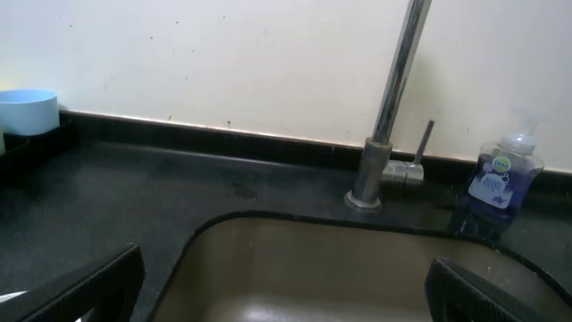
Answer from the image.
Question for the scene: gripper goes 10 cm ahead in its facing direction — is the faucet near 393,106 still beyond it? Yes or no?
=> yes
Operator question: is the faucet near 393,106 on the right of the gripper? Yes or no?
=> yes
